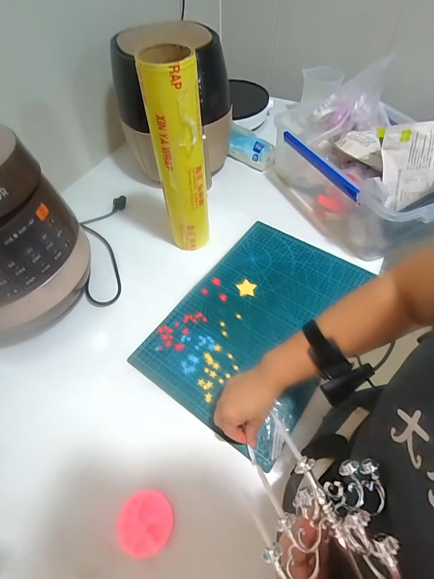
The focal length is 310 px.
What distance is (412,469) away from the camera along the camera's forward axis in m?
0.222

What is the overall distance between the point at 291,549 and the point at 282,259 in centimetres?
54.1

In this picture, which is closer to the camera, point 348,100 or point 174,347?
point 174,347

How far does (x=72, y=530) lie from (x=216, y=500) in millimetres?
196

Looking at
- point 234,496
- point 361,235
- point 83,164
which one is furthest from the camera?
point 83,164

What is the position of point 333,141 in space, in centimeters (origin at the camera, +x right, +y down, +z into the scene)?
(27.7, -35.2, 72.7)

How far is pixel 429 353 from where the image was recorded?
0.764ft

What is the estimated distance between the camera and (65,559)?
0.388m

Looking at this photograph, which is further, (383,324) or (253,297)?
(253,297)

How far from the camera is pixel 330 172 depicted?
0.636m

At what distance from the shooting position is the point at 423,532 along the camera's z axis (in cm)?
20.1

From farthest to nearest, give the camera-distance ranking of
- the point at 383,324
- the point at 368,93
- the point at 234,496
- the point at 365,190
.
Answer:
the point at 368,93 > the point at 365,190 > the point at 234,496 > the point at 383,324

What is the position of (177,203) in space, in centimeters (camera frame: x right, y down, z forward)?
(-7.9, -17.3, 61.4)

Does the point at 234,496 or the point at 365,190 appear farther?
the point at 365,190

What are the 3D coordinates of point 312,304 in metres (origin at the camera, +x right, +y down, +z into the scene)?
(0.193, 0.030, 0.617)

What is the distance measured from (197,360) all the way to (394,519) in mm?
363

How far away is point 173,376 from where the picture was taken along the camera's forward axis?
53.9 cm

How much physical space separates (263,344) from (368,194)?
34.2 cm

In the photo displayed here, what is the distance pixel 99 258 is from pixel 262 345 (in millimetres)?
442

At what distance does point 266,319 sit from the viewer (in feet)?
1.962

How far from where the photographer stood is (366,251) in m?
0.660

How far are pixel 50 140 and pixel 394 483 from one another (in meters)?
1.005

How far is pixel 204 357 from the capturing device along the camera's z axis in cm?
55.4
